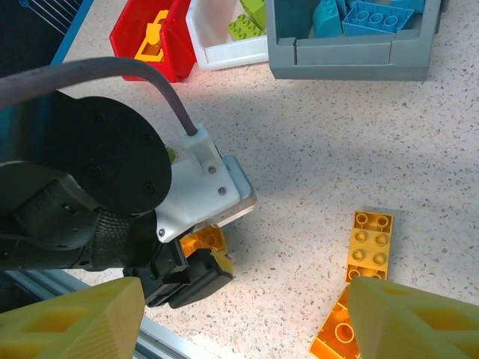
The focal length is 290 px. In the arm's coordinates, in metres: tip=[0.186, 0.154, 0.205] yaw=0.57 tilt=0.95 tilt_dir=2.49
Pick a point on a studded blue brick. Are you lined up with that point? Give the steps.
Studded blue brick: at (326, 22)
Spot straight below the gripper: (332, 300)
Offset right in the picture ≈ 0.030 m (as if seen from straight overhead; perspective puts the point's pixel left of the landing spot)
Offset up in the picture ≈ 0.295 m
Picture right, in the arm's axes = (cos(yaw), sin(yaw)) = (cos(0.57), sin(0.57)) = (0.842, 0.540)
Picture up, in the arm's axes = (-sin(yaw), cos(yaw)) = (-0.540, 0.842)
Move = offset right * picture right + offset up * picture up = 0.030 * (0.842, 0.540) + 0.295 * (-0.540, 0.842) = (-0.134, 0.265) m
Goal = tip + move = (0.186, 0.154) + (-0.134, 0.265) = (0.052, 0.419) m
Distance to move = sqrt((-0.134)^2 + 0.265^2) = 0.297 m
Lined up (within 0.02 m)? 0.297 >= 0.02, so no
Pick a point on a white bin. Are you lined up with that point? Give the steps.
White bin: at (208, 16)
Spot straight below the gripper: (332, 300)
Offset right in the picture ≈ -0.116 m
Offset up in the picture ≈ 0.358 m
Picture right, in the arm's axes = (cos(yaw), sin(yaw)) = (cos(0.57), sin(0.57)) = (0.842, 0.540)
Picture up, in the arm's axes = (-sin(yaw), cos(yaw)) = (-0.540, 0.842)
Move = offset right * picture right + offset up * picture up = -0.116 * (0.842, 0.540) + 0.358 * (-0.540, 0.842) = (-0.291, 0.239) m
Goal = tip + move = (0.186, 0.154) + (-0.291, 0.239) = (-0.105, 0.393) m
Distance to move = sqrt((-0.291)^2 + 0.239^2) = 0.377 m
Lined up (within 0.02 m)? 0.377 >= 0.02, so no
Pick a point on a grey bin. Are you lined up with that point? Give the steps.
Grey bin: at (400, 56)
Spot straight below the gripper: (332, 300)
Offset right in the picture ≈ 0.084 m
Offset up in the picture ≈ 0.197 m
Picture right, in the arm's axes = (cos(yaw), sin(yaw)) = (cos(0.57), sin(0.57)) = (0.842, 0.540)
Picture up, in the arm's axes = (-sin(yaw), cos(yaw)) = (-0.540, 0.842)
Move = offset right * picture right + offset up * picture up = 0.084 * (0.842, 0.540) + 0.197 * (-0.540, 0.842) = (-0.036, 0.211) m
Goal = tip + move = (0.186, 0.154) + (-0.036, 0.211) = (0.150, 0.365) m
Distance to move = sqrt((-0.036)^2 + 0.211^2) = 0.214 m
Lined up (within 0.02 m)? 0.214 >= 0.02, so no
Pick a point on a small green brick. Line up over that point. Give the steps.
Small green brick: at (242, 29)
Spot straight below the gripper: (332, 300)
Offset right in the picture ≈ -0.080 m
Offset up in the picture ≈ 0.347 m
Picture right, in the arm's axes = (cos(yaw), sin(yaw)) = (cos(0.57), sin(0.57)) = (0.842, 0.540)
Picture up, in the arm's axes = (-sin(yaw), cos(yaw)) = (-0.540, 0.842)
Move = offset right * picture right + offset up * picture up = -0.080 * (0.842, 0.540) + 0.347 * (-0.540, 0.842) = (-0.255, 0.249) m
Goal = tip + move = (0.186, 0.154) + (-0.255, 0.249) = (-0.069, 0.403) m
Distance to move = sqrt((-0.255)^2 + 0.249^2) = 0.356 m
Lined up before the move (within 0.02 m)? 0.356 >= 0.02, so no
